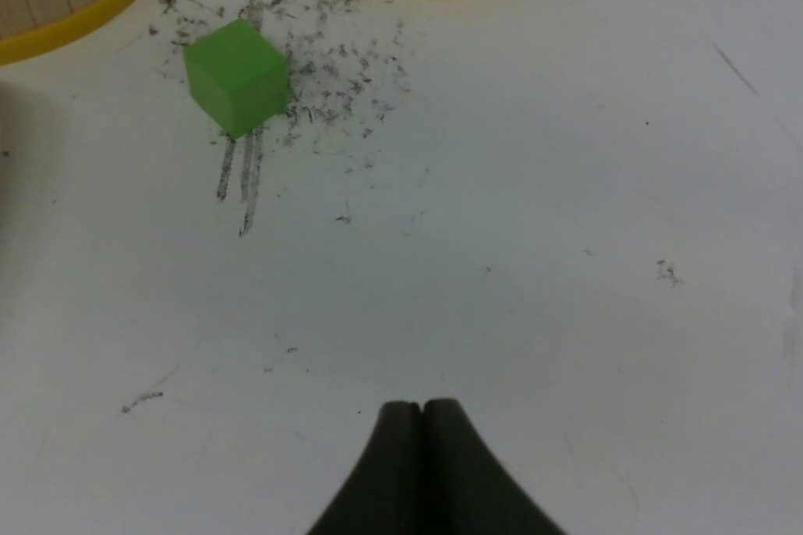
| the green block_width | 5 centimetres |
